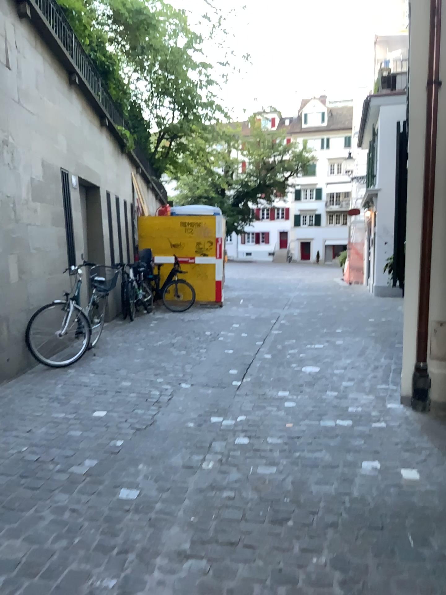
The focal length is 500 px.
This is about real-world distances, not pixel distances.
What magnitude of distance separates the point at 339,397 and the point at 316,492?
5.67ft

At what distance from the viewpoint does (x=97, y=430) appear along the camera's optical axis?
11.3 feet

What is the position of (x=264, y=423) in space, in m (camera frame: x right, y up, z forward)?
(0.32, -0.99, 3.70)

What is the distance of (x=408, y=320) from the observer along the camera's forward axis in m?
3.81

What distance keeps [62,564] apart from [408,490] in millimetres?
1735

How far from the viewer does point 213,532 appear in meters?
2.25

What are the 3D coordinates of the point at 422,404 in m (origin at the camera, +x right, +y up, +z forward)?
(1.55, -0.87, 3.82)

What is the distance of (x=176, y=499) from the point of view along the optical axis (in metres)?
2.55

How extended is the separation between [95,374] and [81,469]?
222cm

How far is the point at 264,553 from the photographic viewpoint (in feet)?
6.85

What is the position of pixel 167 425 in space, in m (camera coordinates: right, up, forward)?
(-0.40, -0.99, 3.63)

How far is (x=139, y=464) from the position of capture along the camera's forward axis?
294cm

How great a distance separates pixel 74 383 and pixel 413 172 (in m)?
3.45

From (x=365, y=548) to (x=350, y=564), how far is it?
0.14 metres

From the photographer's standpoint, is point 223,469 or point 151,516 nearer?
point 151,516

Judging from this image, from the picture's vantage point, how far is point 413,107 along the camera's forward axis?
3.80 meters

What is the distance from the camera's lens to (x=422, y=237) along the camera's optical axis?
3656 mm

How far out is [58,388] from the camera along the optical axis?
4438 millimetres

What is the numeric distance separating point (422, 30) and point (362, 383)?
297cm
